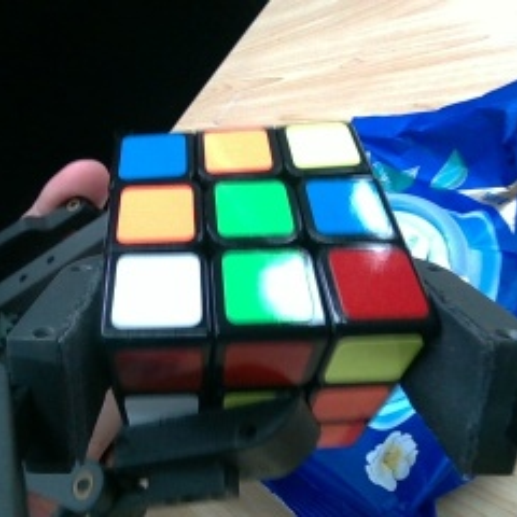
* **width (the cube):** 5.2 cm.
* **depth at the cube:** 7.9 cm.
